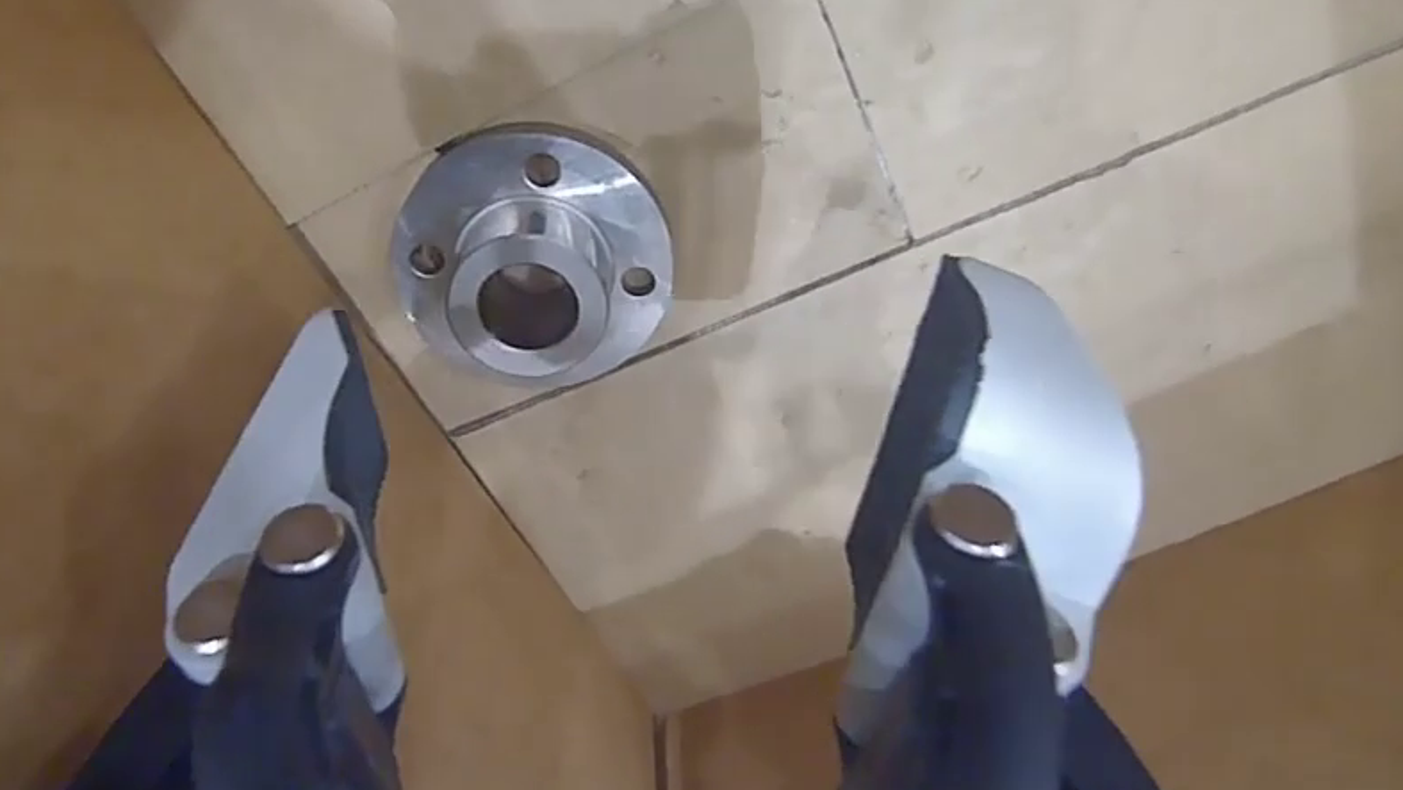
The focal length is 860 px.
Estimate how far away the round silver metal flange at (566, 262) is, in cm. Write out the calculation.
True size ≈ 5.5 cm
Opposite edges: (398, 213), (671, 294)
Apparent size = √((671 − 398)² + (294 − 213)²) = 285 px
Depth = focal length × true size / apparent size = 860 × 5.5 / 285 = 16.6 cm
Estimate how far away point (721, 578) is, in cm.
21.8
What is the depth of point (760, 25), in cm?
15.3
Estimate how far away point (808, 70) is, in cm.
15.7
